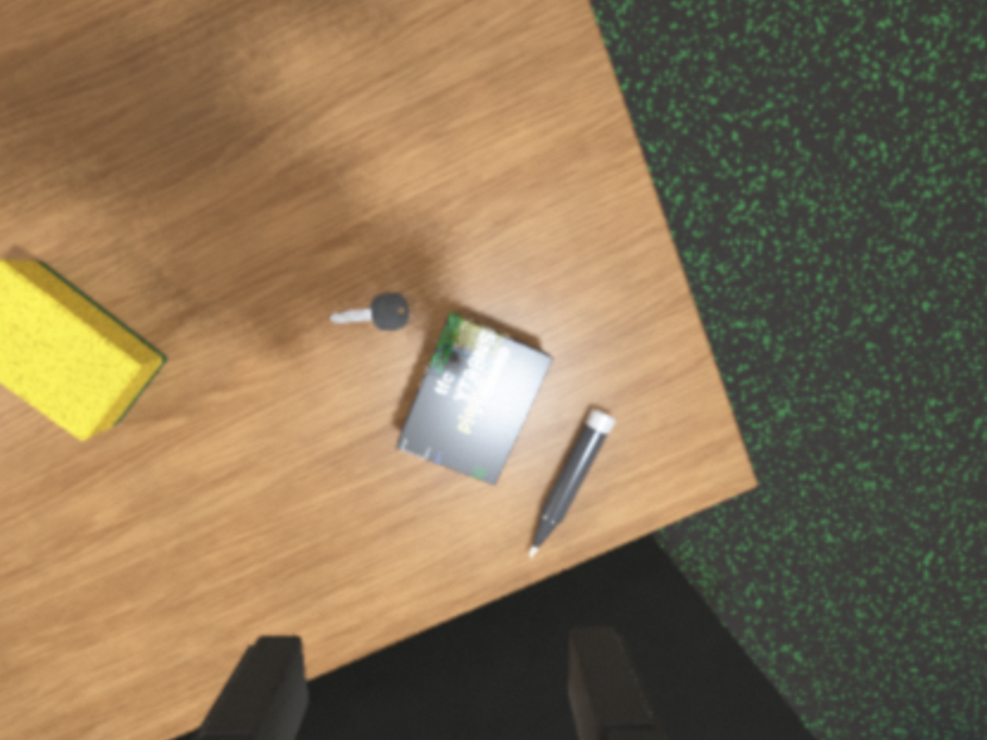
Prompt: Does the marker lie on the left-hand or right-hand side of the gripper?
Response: Right.

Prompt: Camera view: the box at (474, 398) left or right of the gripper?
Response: Right.

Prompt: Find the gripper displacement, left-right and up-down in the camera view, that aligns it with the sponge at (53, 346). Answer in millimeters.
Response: 233 millimeters to the left; 58 millimeters up.

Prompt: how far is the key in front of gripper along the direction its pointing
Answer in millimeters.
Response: 247 millimeters.

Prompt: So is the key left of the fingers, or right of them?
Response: Left.

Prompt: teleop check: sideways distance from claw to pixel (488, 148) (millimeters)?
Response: 21 millimeters to the right.

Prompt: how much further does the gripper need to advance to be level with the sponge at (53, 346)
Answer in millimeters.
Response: 204 millimeters.

